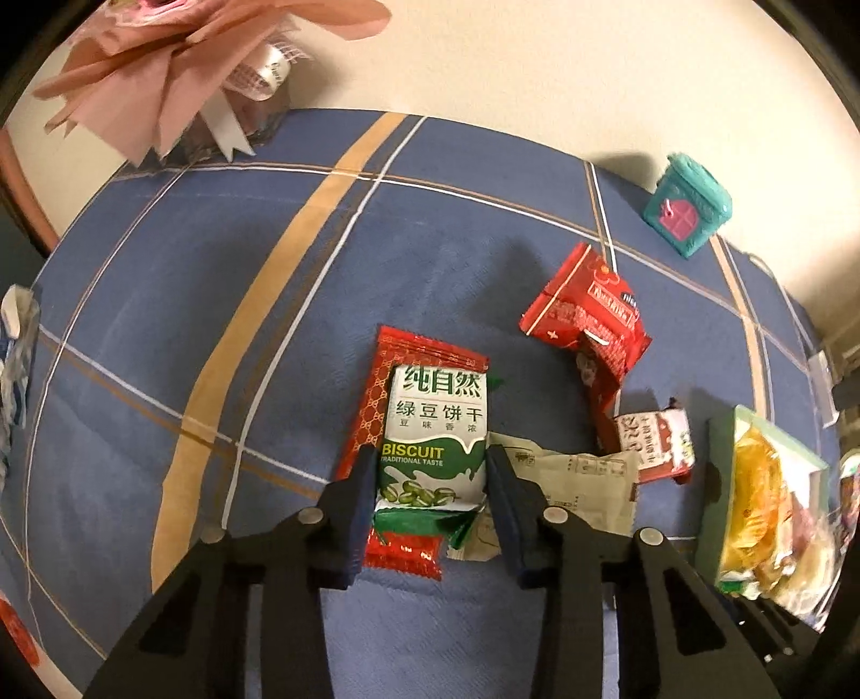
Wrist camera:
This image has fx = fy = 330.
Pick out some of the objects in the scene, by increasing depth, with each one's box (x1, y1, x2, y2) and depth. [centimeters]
beige snack packet: [448, 432, 642, 561]; 12.8 cm
red snack packet: [335, 326, 489, 580]; 13.1 cm
red white candy wrapper: [615, 408, 694, 484]; 15.1 cm
red snack packet: [519, 242, 651, 452]; 15.2 cm

